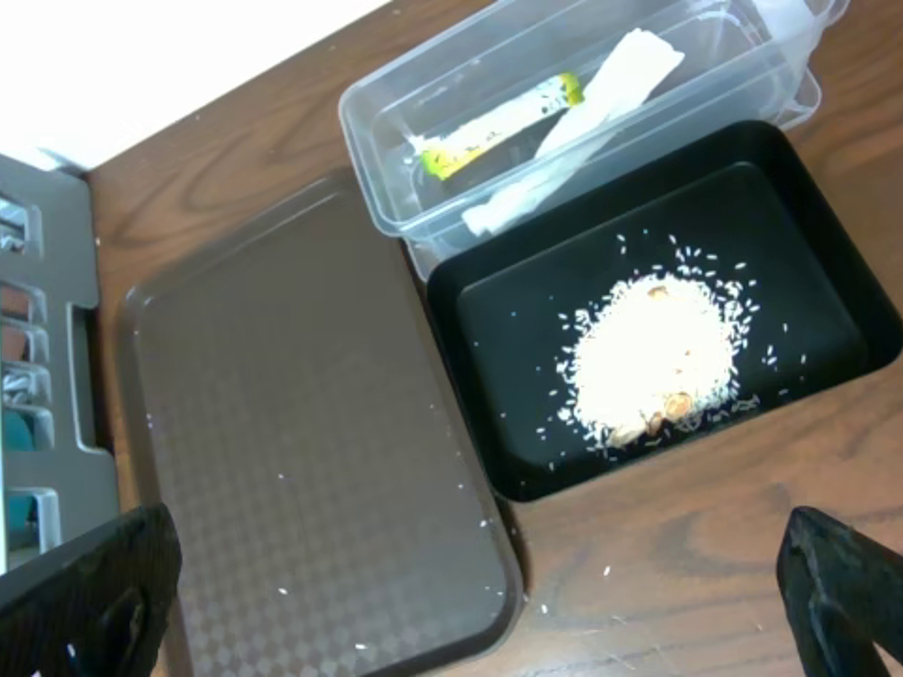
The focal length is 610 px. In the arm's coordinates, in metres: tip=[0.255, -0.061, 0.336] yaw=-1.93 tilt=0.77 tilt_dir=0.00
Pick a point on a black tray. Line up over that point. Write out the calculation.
Black tray: pixel (728, 196)
Spot straight below the gripper: (637, 522)
Error right in the image ≈ 0.080 m
Error up in the image ≈ 0.227 m
Image right, in the arm's axes = (cos(yaw), sin(yaw)) = (cos(-1.93), sin(-1.93)) = (-0.352, -0.936)
Image up, in the arm's axes = (-sin(yaw), cos(yaw)) = (0.936, -0.352)
Move = error right * image right + error up * image up = 0.080 * (-0.352, -0.936) + 0.227 * (0.936, -0.352) = (0.184, -0.155) m
New position = tip + move = (0.255, -0.061) + (0.184, -0.155) = (0.439, -0.216) m
Length of the move = sqrt(0.184^2 + (-0.155)^2) = 0.241 m
Lined up already (within 0.02 m)? 0.241 >= 0.02, so no
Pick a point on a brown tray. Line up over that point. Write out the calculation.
Brown tray: pixel (301, 448)
Spot straight below the gripper: (637, 522)
Error right in the image ≈ -0.263 m
Error up in the image ≈ 0.055 m
Image right, in the arm's axes = (cos(yaw), sin(yaw)) = (cos(-1.93), sin(-1.93)) = (-0.352, -0.936)
Image up, in the arm's axes = (-sin(yaw), cos(yaw)) = (0.936, -0.352)
Move = error right * image right + error up * image up = -0.263 * (-0.352, -0.936) + 0.055 * (0.936, -0.352) = (0.144, 0.227) m
New position = tip + move = (0.255, -0.061) + (0.144, 0.227) = (0.399, 0.166) m
Length of the move = sqrt(0.144^2 + 0.227^2) = 0.269 m
Lined up already (within 0.02 m)? 0.269 >= 0.02, so no
